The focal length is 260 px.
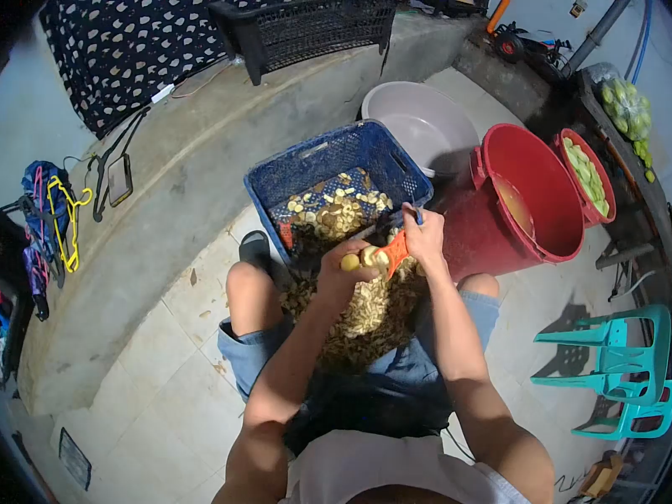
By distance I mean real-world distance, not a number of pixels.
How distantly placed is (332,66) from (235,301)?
2.552 feet

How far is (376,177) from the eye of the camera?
3.386 feet

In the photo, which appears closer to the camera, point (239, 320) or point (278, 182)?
point (239, 320)

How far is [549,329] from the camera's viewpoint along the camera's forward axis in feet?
3.355

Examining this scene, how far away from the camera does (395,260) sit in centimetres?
43.3

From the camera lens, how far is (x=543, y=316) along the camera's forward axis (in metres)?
0.980

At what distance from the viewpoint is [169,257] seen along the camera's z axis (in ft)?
2.461

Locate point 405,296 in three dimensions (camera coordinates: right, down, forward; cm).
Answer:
(25.7, 16.4, 91.8)

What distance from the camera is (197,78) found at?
63.9 cm

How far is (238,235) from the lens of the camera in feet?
3.071

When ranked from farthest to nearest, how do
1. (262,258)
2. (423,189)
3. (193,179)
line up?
(262,258)
(423,189)
(193,179)

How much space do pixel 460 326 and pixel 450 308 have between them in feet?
0.120

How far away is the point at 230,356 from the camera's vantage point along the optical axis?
1.345 feet

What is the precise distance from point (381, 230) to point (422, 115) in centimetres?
79.8

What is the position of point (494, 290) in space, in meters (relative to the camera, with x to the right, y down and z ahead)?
(0.327, 0.082, 0.459)

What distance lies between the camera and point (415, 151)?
125.2cm

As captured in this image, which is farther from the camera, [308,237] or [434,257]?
[308,237]

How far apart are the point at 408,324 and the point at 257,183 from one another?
2.422 feet

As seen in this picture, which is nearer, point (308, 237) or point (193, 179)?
point (193, 179)

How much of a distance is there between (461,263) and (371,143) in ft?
1.803

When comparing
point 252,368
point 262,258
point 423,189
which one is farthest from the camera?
point 262,258

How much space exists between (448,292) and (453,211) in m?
0.425

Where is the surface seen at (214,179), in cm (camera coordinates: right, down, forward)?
(-38.1, -22.2, 71.8)
